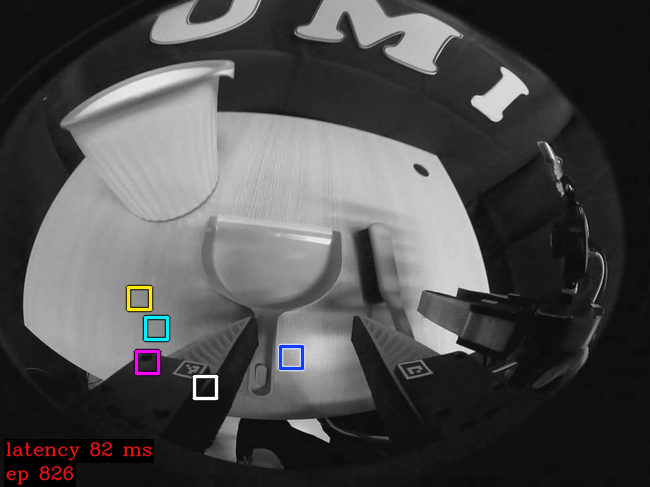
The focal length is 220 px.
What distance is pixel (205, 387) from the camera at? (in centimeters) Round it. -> The depth is 6 cm.
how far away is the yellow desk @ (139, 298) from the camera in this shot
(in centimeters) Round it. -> It's about 19 cm away.
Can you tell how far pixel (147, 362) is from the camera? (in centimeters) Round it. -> 6 cm, roughly.
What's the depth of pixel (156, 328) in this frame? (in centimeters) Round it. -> Pixel (156, 328) sits about 18 cm away.
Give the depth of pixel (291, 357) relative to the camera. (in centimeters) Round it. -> Pixel (291, 357) sits about 22 cm away.
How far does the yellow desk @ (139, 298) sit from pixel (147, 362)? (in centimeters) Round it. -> It's about 20 cm.
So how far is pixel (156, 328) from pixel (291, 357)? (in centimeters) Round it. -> Around 17 cm, point to point.
